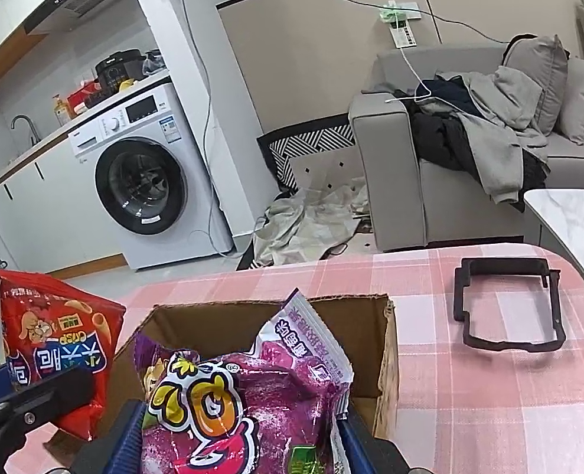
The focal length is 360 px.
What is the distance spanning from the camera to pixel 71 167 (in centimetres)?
178.3

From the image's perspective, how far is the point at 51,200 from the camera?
6.364ft

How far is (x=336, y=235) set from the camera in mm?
1613

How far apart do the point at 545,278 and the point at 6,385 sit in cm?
49.0

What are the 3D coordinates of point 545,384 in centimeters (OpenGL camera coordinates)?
(22.5, -10.8, -23.7)

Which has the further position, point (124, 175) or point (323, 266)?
point (124, 175)

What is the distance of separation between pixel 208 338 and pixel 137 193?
1.708m

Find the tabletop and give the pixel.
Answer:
(547, 441)

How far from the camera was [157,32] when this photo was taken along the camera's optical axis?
1.316 m

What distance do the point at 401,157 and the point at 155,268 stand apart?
1.428m

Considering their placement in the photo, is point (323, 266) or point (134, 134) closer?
point (323, 266)

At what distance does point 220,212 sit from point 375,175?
0.800 m

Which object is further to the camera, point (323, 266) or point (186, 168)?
point (186, 168)

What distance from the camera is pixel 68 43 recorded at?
1.965 metres

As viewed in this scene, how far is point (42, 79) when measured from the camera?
2.104 m

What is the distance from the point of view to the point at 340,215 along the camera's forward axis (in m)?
1.785

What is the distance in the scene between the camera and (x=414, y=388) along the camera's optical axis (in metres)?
0.277

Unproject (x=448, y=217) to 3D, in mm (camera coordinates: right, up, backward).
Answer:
(562, 92, -1222)
